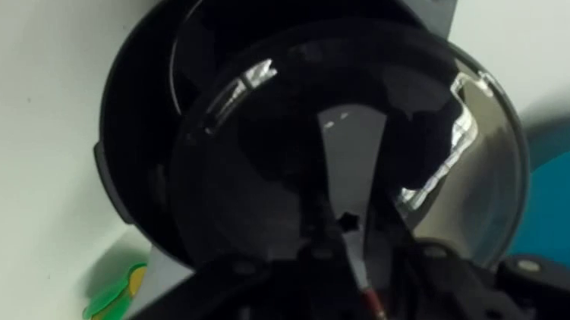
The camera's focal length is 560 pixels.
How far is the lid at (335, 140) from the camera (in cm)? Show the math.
Physical size ~ 10.4 cm
Opposite edges: (177, 140), (524, 142)
Size in the image = sqrt((524 - 177)**2 + (142 - 140)**2) = 347 px
Distance = focal length * physical size / size in the image = 560 * 10.4 / 347 = 16.8 cm
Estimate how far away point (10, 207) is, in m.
0.298
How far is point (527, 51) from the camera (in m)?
0.249
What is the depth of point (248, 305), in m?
0.115
